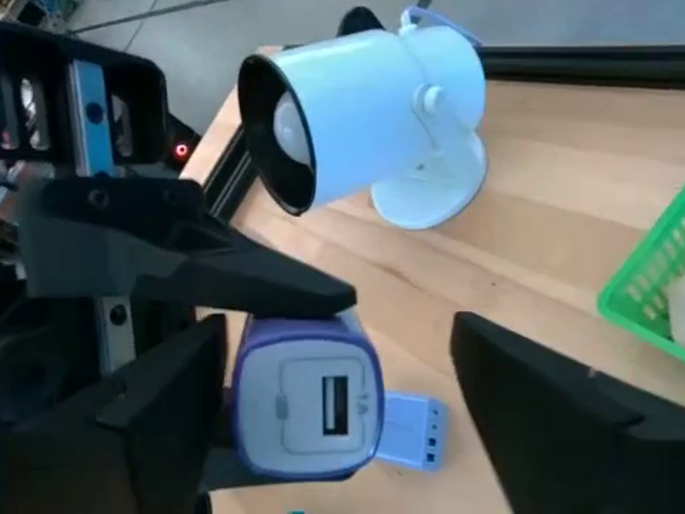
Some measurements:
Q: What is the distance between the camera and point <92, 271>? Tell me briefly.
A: Close to 11.1 centimetres.
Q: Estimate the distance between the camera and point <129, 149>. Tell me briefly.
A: 15.7 centimetres, roughly.
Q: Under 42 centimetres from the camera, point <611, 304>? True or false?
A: True.
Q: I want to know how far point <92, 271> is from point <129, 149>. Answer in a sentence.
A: My estimate is 6.3 centimetres.
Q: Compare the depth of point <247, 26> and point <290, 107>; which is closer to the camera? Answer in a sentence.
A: That's point <290, 107>.
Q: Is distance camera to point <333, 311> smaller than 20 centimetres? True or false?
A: True.
